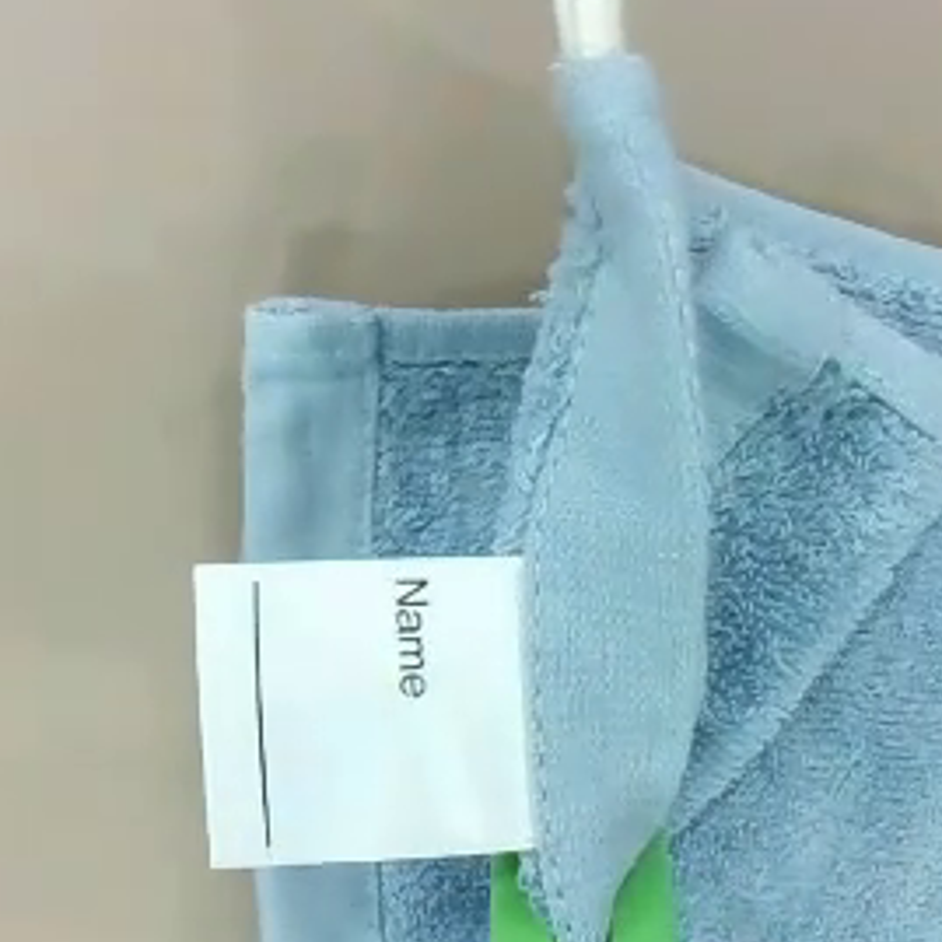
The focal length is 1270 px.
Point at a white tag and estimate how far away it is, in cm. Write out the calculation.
Location: (362, 702)
Endpoints: (356, 561), (371, 858)
Size in the image = √((371 - 356)² + (858 - 561)²) = 297 px
Real size ≈ 3.1 cm
Distance from the camera = focal length × real size / size in the image = 1270 × 3.1 / 297 = 13.3 cm
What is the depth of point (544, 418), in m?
0.137
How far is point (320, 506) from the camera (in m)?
0.174
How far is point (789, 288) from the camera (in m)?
0.167
